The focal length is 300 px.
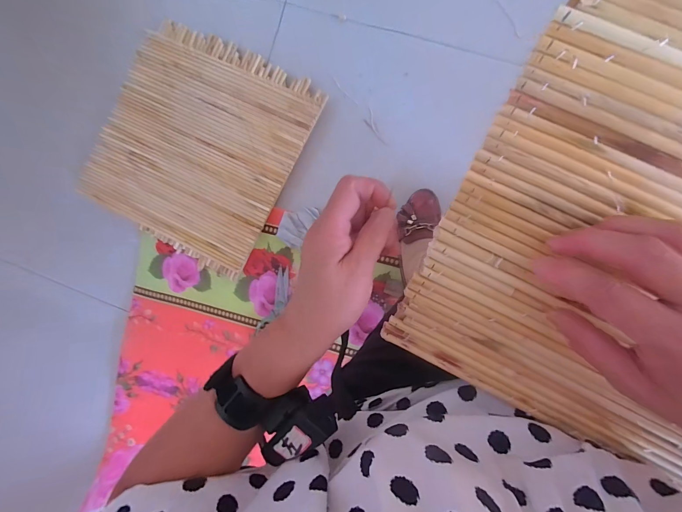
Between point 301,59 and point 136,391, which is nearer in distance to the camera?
point 301,59

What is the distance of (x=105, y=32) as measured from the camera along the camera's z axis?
4.304 ft

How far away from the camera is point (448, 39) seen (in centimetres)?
59.7

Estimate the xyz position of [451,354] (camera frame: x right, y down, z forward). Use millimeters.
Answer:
(92, 82, 254)

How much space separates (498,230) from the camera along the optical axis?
0.21 meters

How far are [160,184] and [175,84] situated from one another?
0.754ft

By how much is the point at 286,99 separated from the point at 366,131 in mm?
186

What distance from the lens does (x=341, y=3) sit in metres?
0.67

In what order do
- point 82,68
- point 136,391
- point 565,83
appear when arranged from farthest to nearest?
point 82,68
point 136,391
point 565,83

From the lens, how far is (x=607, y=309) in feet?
0.53

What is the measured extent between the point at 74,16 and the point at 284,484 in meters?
1.87

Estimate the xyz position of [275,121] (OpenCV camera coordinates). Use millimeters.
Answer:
(-140, -289, 654)

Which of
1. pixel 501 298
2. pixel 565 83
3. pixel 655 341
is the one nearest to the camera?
pixel 655 341

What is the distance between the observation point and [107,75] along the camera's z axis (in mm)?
1284

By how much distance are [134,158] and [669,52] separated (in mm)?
872

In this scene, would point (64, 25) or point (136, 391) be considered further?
point (64, 25)

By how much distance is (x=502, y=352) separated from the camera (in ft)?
0.80

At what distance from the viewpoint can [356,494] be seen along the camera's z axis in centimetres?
19.4

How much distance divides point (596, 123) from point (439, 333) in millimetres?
173

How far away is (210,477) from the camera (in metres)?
0.24

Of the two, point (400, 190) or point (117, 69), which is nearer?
point (400, 190)

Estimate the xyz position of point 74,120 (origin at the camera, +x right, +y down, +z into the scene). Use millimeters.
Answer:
(-1125, -570, 1280)

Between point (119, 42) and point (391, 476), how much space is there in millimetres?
1889
